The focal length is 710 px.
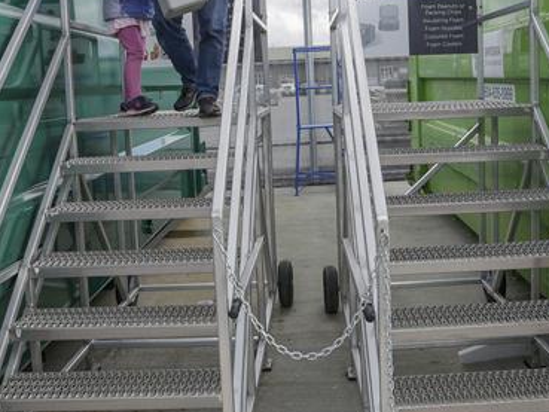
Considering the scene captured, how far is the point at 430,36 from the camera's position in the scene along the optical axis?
6763 mm

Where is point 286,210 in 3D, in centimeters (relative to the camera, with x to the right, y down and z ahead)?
(17, 4, 953)

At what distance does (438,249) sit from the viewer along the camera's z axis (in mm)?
3753

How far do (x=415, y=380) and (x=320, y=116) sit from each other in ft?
27.0

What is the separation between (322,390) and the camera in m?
4.28

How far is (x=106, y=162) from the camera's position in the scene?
4.22 meters

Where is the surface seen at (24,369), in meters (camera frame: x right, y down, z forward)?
(-1.55, 1.01, 4.64)

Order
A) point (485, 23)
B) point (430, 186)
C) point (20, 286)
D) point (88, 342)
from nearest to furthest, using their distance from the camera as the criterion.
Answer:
1. point (20, 286)
2. point (88, 342)
3. point (485, 23)
4. point (430, 186)

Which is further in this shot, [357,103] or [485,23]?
[485,23]

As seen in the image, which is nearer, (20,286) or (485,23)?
(20,286)

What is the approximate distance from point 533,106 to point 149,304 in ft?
11.7

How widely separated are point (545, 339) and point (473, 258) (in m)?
1.17

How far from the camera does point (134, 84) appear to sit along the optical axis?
4813 mm

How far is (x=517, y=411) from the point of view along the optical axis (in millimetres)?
3001

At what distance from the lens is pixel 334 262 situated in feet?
22.8

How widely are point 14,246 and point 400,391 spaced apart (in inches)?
83.8

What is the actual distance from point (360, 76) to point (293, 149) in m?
9.31

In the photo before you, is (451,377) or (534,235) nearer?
(451,377)

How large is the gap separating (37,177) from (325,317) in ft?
7.81

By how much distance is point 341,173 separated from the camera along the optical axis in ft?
15.3

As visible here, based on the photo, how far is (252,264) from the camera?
3.91m

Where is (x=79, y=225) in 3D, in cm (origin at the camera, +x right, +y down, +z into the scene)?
(-112, 10, 420)

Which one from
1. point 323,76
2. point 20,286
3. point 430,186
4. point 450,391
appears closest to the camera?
point 450,391
